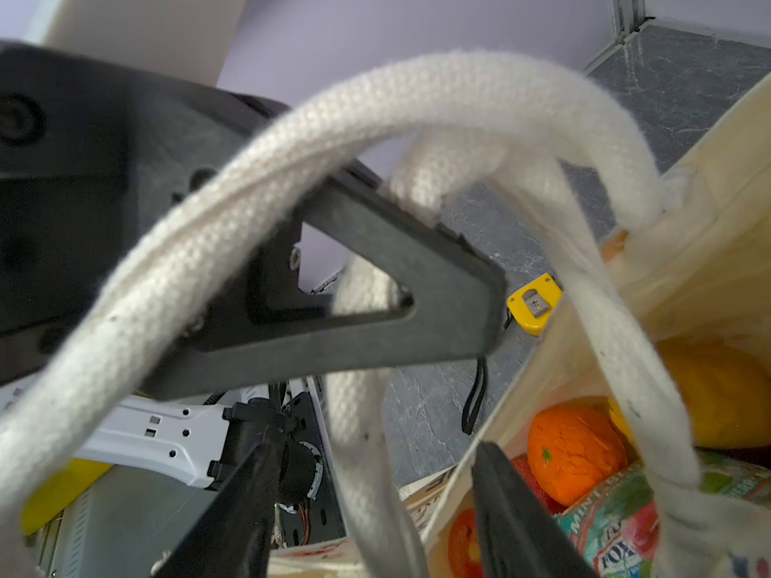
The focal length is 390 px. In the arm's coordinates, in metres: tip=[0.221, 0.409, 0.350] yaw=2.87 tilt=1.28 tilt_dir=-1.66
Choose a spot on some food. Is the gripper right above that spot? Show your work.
Food: at (575, 447)
Spot straight below the gripper: (369, 465)
Gap right in the image ≈ 0.027 m
Gap up in the image ≈ 0.067 m
Image right, in the arm's axes = (cos(yaw), sin(yaw)) = (cos(2.87), sin(2.87)) = (-0.963, 0.268)
Image up, in the arm's axes = (-sin(yaw), cos(yaw)) = (-0.268, -0.963)
Move = gap right * image right + gap up * image up = 0.027 * (-0.963, 0.268) + 0.067 * (-0.268, -0.963) = (-0.044, -0.057) m
Target = tip + move = (0.221, 0.409) + (-0.044, -0.057) = (0.177, 0.352) m
Length of the move = sqrt((-0.044)^2 + (-0.057)^2) = 0.072 m
Lined up (within 0.02 m)? 0.072 >= 0.02, so no
